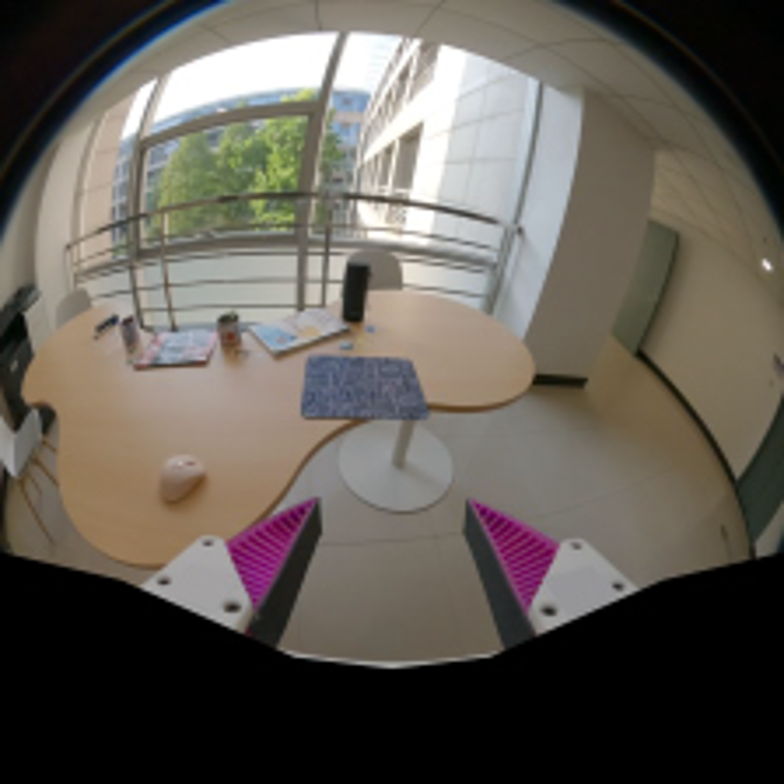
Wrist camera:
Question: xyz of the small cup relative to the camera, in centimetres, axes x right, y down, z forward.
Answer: -48.3, -16.8, 80.5

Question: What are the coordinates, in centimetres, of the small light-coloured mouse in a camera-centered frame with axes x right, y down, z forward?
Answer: -38.1, 15.9, 44.6

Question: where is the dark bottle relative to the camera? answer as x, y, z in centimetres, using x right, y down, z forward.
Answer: -12.5, -33.1, 98.9

